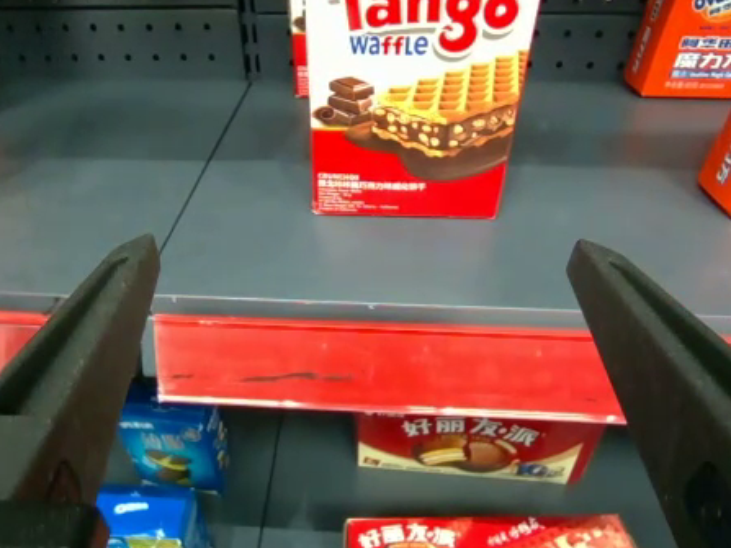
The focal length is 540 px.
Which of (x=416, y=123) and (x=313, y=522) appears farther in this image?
(x=313, y=522)

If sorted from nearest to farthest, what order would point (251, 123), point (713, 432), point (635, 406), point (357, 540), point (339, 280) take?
point (713, 432)
point (635, 406)
point (339, 280)
point (251, 123)
point (357, 540)

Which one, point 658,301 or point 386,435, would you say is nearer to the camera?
point 658,301

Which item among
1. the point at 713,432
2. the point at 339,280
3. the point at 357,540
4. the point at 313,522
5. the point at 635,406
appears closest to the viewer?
the point at 713,432

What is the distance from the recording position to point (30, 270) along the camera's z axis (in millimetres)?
249

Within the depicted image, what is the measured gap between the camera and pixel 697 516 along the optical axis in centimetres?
8.2

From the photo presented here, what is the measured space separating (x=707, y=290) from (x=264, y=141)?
0.261 m

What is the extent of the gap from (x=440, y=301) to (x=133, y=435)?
0.423 m

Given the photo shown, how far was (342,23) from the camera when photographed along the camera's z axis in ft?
0.752

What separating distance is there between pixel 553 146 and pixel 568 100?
3.46 inches

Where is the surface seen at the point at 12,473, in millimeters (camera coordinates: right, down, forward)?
(-42, 24, 62)

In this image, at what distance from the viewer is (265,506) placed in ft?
1.917

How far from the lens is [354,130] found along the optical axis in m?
0.258

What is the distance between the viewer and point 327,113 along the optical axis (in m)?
0.253

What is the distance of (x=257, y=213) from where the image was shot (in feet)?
0.942

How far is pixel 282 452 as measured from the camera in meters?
0.633

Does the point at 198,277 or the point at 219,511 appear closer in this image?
the point at 198,277

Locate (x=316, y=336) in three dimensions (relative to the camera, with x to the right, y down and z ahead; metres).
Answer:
(-0.021, 0.026, 0.225)

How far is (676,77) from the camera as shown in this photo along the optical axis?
41.3 cm

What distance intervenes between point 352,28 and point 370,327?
0.128 metres

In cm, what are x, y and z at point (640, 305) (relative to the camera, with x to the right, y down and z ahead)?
(4.9, 0.6, 10.0)

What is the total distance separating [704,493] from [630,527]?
1.986 feet

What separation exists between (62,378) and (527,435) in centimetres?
56.3
